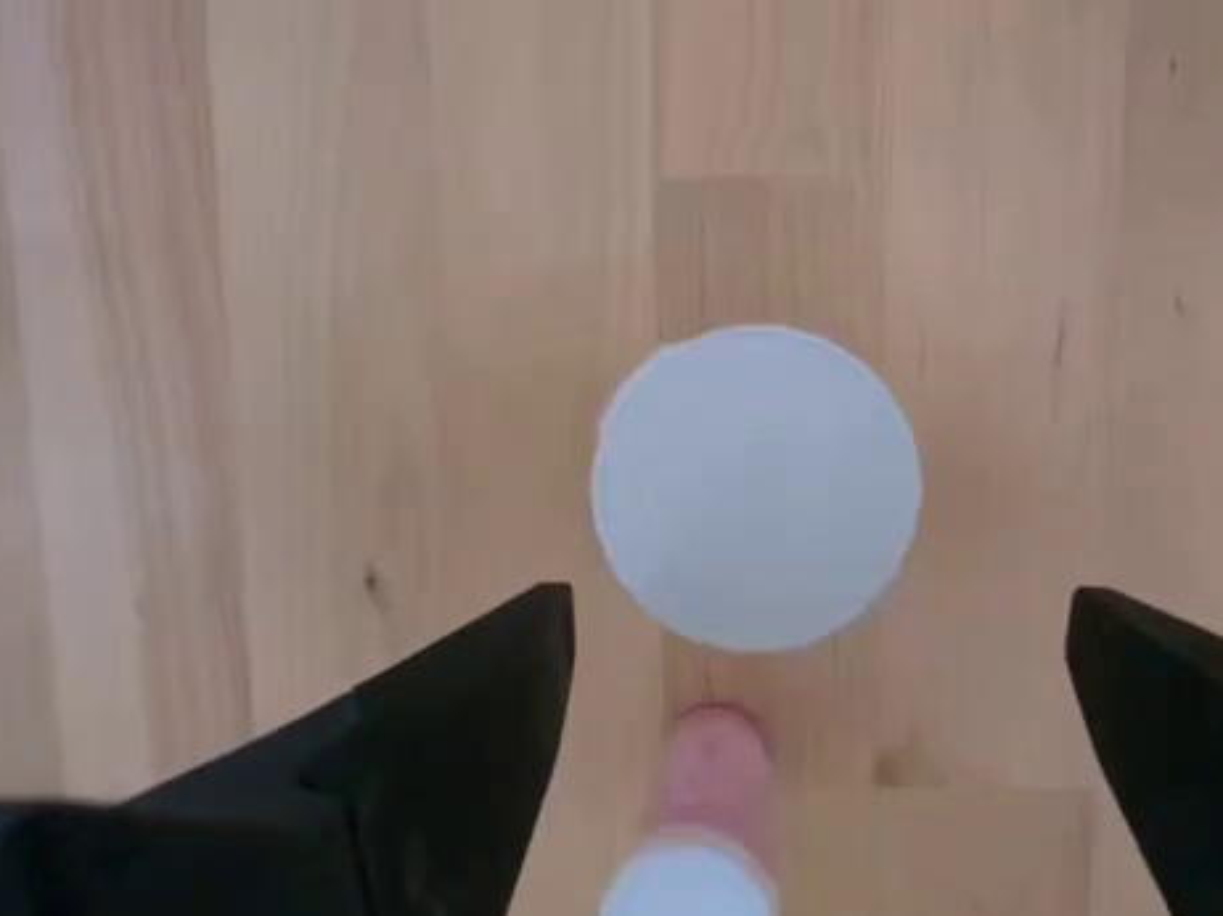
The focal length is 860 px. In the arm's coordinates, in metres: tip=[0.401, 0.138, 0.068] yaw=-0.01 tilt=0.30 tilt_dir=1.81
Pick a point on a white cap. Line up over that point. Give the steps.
White cap: at (758, 461)
Going straight down, the gripper lands at: (822, 606)
Gap right in the image: about -0.008 m
Gap up in the image: about 0.020 m
Image right, in the arm's axes = (cos(yaw), sin(yaw)) = (cos(-0.01), sin(-0.01)) = (1.000, -0.010)
Image up, in the arm's axes = (-sin(yaw), cos(yaw)) = (0.010, 1.000)
Move = gap right * image right + gap up * image up = -0.008 * (1.000, -0.010) + 0.020 * (0.010, 1.000) = (-0.008, 0.020) m
Target = tip + move = (0.401, 0.138) + (-0.008, 0.020) = (0.393, 0.158) m
Distance to move = sqrt((-0.008)^2 + 0.020^2) = 0.022 m
Lined up before moving (within 0.02 m)? 0.022 >= 0.02, so no
